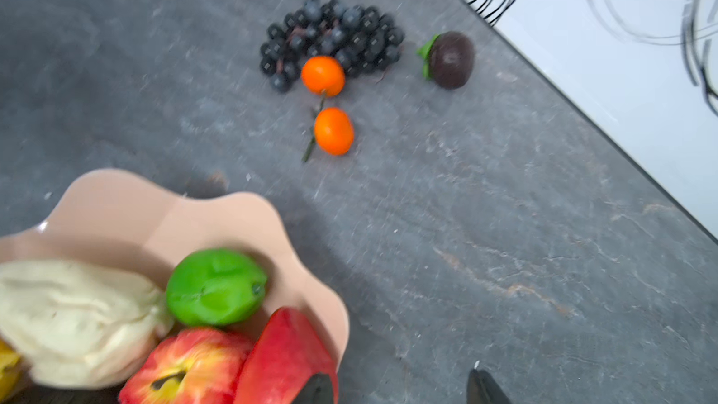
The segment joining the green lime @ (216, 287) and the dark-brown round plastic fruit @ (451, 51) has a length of 33 cm.
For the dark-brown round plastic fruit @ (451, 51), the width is 5 cm.
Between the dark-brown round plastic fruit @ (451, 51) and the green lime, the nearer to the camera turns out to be the green lime.
